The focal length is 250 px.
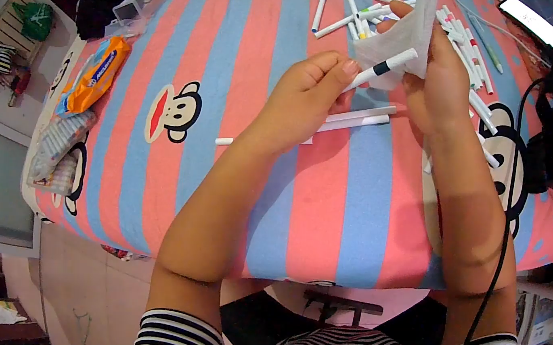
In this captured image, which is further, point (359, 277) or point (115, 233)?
point (115, 233)

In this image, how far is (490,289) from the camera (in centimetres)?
15.6

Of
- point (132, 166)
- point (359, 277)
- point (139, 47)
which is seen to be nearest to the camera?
point (359, 277)

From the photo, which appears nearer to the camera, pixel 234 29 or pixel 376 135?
pixel 376 135

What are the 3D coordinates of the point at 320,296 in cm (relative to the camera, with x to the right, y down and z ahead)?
(15.3, 43.5, 78.3)

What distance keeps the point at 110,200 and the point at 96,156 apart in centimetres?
9.9

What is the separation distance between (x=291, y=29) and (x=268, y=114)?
23.6cm

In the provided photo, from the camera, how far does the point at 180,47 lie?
1.339 ft

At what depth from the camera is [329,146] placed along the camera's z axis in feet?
0.957

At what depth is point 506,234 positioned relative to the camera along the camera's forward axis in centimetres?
17.2

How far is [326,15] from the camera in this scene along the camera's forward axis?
34.9 centimetres

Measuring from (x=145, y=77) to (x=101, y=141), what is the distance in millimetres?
148

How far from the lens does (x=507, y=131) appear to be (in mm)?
224

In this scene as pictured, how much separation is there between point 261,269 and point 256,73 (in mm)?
281

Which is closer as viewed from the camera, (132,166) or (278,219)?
(278,219)

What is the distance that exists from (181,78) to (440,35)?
38.3cm

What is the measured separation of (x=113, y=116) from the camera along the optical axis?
0.397m

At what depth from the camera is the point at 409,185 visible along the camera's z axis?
260mm

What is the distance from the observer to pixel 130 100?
1.297ft

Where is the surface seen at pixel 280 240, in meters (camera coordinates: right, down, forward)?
(0.004, 0.083, 0.293)

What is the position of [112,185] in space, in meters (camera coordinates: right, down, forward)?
(-0.283, 0.024, 0.361)

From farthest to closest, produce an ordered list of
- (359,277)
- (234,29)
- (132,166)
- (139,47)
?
(139,47) → (234,29) → (132,166) → (359,277)

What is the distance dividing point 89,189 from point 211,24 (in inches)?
15.60
